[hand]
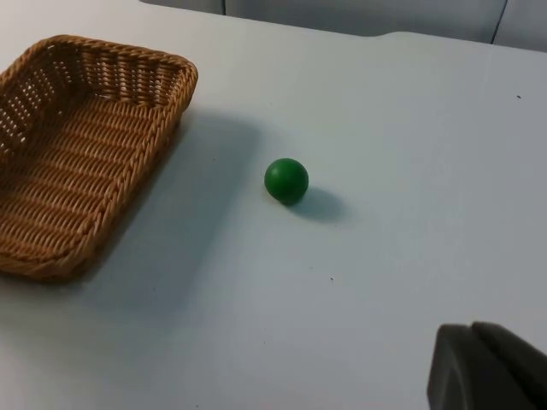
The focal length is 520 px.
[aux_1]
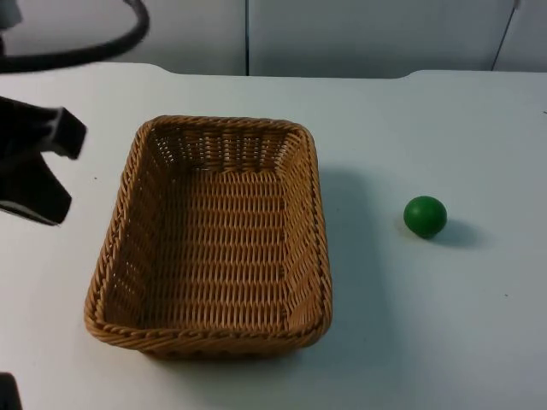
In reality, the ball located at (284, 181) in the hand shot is 1.7 inches wide.
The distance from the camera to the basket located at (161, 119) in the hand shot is 20.3 inches.
